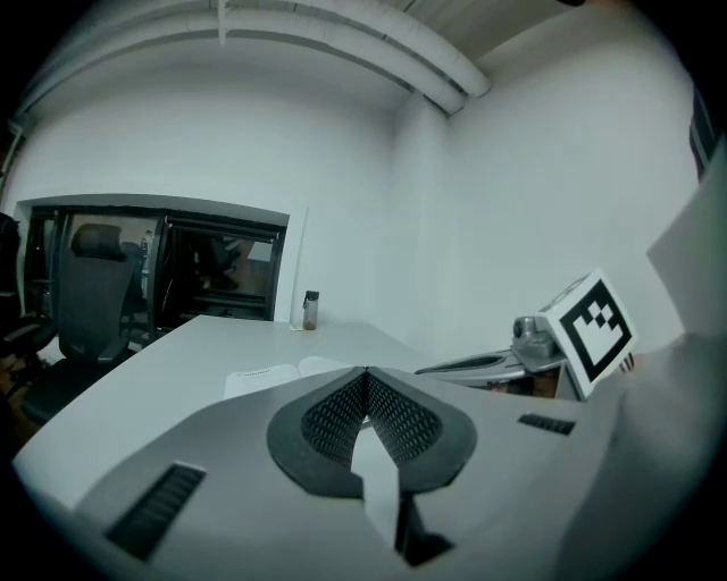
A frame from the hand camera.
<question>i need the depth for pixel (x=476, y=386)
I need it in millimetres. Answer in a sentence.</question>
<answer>From where the picture was taken, pixel (x=476, y=386) is about 108 millimetres away.</answer>
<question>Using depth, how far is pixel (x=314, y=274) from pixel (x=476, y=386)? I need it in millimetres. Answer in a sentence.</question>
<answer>The straight-line distance between pixel (x=314, y=274) and pixel (x=476, y=386) is 944 millimetres.</answer>
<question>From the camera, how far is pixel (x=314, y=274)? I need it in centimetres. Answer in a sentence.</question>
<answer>The z-distance from the camera to pixel (x=314, y=274) is 95.9 centimetres.</answer>
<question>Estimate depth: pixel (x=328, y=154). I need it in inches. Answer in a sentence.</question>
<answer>Along the camera's viewing axis, pixel (x=328, y=154) is 36.9 inches out.</answer>
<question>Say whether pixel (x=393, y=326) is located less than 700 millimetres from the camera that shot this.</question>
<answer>no</answer>
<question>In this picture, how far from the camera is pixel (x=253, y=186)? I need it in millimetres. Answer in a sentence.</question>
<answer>Seen from the camera, pixel (x=253, y=186) lies at a depth of 773 millimetres.</answer>
